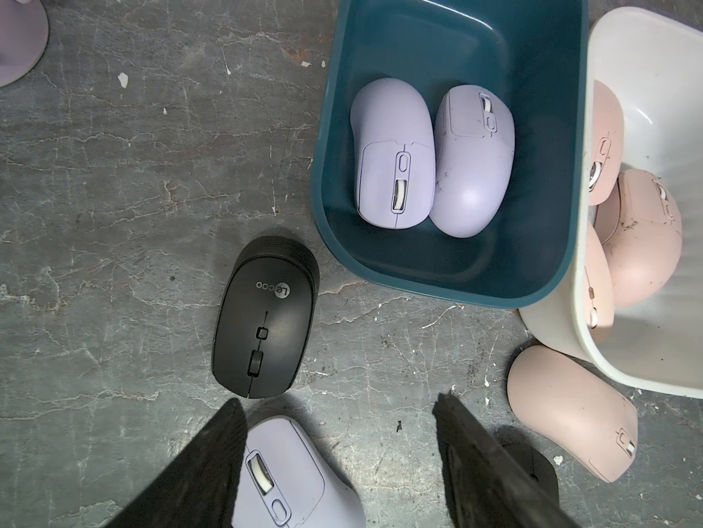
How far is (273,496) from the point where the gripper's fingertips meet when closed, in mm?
116

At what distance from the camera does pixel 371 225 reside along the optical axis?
0.23 m

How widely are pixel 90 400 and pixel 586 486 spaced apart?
37.1 centimetres

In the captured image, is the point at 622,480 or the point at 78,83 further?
the point at 622,480

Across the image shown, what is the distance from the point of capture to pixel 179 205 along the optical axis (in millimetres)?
202

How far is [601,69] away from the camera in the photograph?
0.25 meters

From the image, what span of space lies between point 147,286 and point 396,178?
181 millimetres

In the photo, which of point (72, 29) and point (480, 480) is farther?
point (72, 29)

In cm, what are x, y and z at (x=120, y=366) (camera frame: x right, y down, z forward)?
(-15.0, 6.2, 18.9)

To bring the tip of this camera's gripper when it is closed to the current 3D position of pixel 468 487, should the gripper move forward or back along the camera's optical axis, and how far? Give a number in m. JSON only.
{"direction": "back", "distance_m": 0.020}

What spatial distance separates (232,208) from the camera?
20.9 cm

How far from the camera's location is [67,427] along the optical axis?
181 mm

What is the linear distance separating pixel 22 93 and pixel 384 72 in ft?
0.84

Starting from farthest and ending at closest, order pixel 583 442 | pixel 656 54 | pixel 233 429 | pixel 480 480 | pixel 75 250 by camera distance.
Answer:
pixel 656 54 > pixel 583 442 > pixel 75 250 > pixel 233 429 > pixel 480 480

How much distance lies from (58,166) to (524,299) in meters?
0.31

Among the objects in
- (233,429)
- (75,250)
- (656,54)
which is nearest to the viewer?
(233,429)

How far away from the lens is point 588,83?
197 millimetres

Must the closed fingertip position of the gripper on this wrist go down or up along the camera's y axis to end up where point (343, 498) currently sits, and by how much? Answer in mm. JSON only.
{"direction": "down", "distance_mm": 90}

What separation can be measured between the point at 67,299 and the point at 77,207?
0.06 m

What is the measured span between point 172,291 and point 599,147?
33.2cm

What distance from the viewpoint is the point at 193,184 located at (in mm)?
205

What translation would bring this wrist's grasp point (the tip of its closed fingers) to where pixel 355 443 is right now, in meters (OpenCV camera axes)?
(0.006, 0.073, 0.119)

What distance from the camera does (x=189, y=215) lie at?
203mm

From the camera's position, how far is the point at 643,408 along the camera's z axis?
0.27 meters

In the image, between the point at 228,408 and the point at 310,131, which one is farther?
the point at 310,131

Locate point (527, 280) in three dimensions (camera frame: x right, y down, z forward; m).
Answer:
(0.111, 0.009, 0.192)

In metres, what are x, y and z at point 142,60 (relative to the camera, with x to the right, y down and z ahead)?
(-0.152, -0.138, 0.203)
